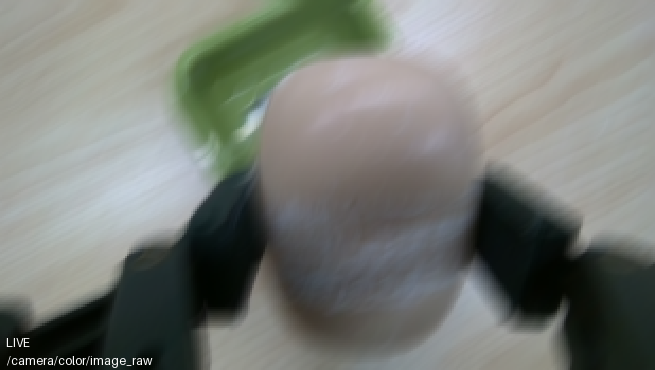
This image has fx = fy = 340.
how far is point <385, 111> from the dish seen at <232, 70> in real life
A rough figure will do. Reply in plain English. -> The real-world distance between the dish seen at <232, 70> and point <385, 111> is approximately 4 in.
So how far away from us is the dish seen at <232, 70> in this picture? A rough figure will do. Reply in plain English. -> By my estimate, the dish seen at <232, 70> is 6 in from the camera.
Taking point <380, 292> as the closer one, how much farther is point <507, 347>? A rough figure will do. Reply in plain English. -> The depth of point <507, 347> minus the depth of point <380, 292> comes out to 4 in.
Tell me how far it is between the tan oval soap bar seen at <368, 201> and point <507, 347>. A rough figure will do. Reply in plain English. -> The tan oval soap bar seen at <368, 201> and point <507, 347> are 7 in apart.
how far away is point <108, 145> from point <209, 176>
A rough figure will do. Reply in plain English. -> The actual distance between point <209, 176> and point <108, 145> is close to 2 in.
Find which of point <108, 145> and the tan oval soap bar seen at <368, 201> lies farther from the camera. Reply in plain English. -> For point <108, 145> versus the tan oval soap bar seen at <368, 201>, the deeper object is point <108, 145>.
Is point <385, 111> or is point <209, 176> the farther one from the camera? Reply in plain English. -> For point <385, 111> versus point <209, 176>, the deeper object is point <209, 176>.
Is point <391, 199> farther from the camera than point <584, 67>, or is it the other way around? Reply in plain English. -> Of point <391, 199> and point <584, 67>, the more distant from the viewpoint is point <584, 67>.
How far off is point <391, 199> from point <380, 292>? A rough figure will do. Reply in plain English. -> distance from point <380, 292> to point <391, 199> is roughly 1 in
